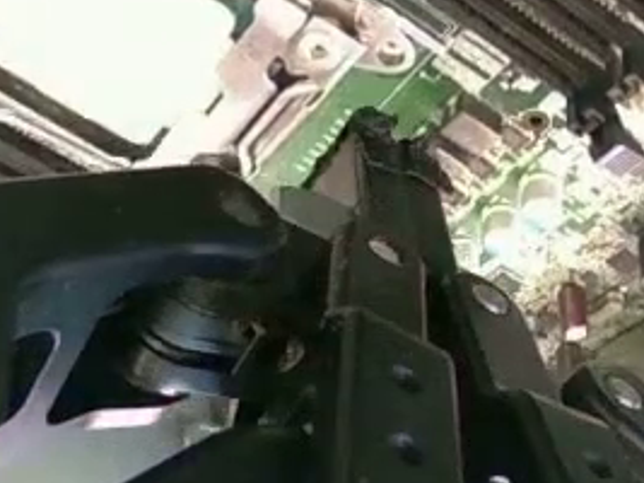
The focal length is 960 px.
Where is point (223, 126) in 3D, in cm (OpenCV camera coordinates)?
(-2.0, -2.4, 19.6)

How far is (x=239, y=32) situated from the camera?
0.582 feet

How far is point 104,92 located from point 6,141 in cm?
3.8

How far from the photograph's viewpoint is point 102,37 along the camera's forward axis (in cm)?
18.2

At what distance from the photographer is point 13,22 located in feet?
0.605

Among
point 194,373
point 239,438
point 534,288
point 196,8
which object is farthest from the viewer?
point 534,288

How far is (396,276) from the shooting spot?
11.9 centimetres

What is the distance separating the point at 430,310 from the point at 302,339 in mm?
22

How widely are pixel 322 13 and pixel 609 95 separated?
5.4cm

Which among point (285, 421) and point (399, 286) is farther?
point (399, 286)

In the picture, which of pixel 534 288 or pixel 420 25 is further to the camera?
pixel 534 288

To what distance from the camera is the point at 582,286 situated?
0.220 meters

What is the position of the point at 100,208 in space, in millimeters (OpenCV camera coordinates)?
(-22, -3, 97)

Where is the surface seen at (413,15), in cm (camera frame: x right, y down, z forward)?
(1.7, -4.2, 17.7)

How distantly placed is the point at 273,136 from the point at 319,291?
3.46 inches

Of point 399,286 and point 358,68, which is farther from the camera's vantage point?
point 358,68

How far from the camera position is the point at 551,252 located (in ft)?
0.703

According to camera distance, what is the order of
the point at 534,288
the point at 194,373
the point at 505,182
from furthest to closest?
the point at 534,288, the point at 505,182, the point at 194,373

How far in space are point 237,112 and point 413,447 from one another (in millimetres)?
121

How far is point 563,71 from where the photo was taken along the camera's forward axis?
17.5cm

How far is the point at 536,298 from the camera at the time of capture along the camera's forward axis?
0.225 metres

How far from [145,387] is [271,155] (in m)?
0.103

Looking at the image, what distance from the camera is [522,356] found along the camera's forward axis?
114 millimetres
